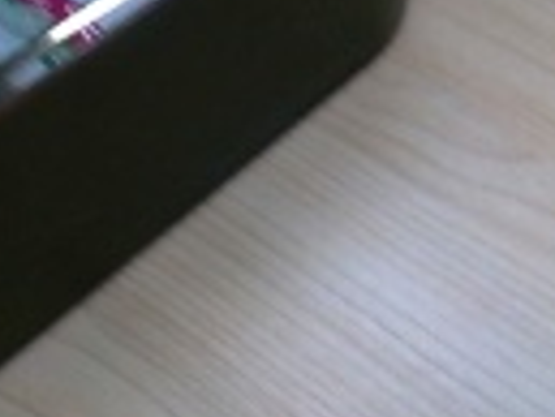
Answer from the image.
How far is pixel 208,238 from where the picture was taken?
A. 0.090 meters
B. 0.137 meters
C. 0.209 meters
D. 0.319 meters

C. 0.209 meters

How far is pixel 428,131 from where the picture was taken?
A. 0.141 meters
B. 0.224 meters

B. 0.224 meters

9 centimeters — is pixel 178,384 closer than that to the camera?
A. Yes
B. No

B. No

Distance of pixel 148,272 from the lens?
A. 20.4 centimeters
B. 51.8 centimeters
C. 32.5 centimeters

A. 20.4 centimeters

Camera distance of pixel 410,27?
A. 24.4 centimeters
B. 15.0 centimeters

A. 24.4 centimeters

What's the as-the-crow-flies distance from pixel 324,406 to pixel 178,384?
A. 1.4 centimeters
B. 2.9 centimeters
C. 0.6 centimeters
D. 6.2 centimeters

B. 2.9 centimeters

